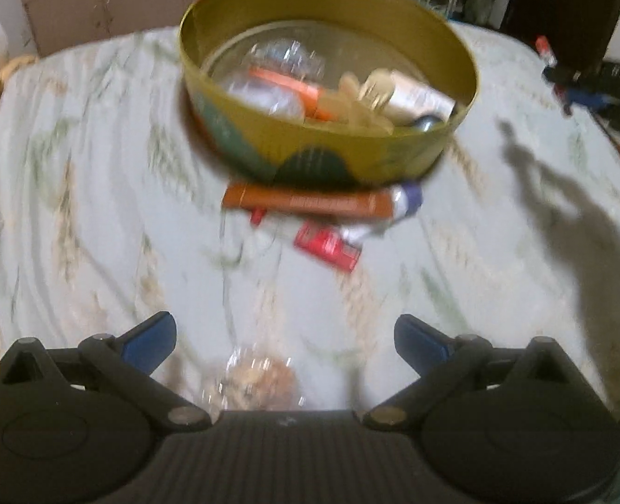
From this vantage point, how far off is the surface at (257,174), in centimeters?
27 centimeters.

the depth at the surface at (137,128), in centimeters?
27 centimeters.

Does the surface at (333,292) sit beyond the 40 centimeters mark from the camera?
No.

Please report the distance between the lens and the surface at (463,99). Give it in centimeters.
28 centimeters.

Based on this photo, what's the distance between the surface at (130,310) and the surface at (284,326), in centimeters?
10 centimeters.

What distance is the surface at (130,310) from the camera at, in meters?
0.20 meters.

